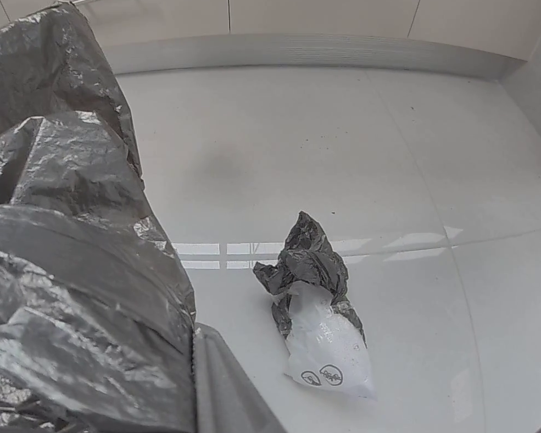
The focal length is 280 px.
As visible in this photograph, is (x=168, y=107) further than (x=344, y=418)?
Yes

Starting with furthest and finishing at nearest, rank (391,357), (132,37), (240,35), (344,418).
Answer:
(240,35)
(132,37)
(391,357)
(344,418)

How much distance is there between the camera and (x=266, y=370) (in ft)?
1.067

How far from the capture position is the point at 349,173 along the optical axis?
48.1 cm

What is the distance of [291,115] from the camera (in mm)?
537

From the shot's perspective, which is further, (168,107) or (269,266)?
(168,107)

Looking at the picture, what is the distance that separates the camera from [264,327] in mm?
349

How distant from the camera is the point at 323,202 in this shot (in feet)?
1.469

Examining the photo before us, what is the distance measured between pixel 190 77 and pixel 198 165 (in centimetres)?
26.3

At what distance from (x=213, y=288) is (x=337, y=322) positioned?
15.6 centimetres

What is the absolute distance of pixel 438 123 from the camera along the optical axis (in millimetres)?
576

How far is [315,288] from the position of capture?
32.3 cm

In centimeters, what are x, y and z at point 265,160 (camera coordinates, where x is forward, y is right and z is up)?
(47.5, -0.7, 9.3)

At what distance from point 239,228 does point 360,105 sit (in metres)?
0.374

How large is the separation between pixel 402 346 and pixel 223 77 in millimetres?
590

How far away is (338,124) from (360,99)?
0.344 ft

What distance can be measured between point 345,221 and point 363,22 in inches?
15.30

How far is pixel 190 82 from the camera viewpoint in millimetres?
564

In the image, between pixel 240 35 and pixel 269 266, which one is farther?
pixel 240 35

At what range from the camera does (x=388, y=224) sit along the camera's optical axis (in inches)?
17.43

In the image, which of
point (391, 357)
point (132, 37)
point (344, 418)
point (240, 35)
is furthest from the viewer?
point (240, 35)

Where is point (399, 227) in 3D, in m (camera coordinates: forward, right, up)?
(0.442, 0.199, -0.020)

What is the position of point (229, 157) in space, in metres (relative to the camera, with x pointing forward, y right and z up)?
(0.469, -0.067, 0.099)
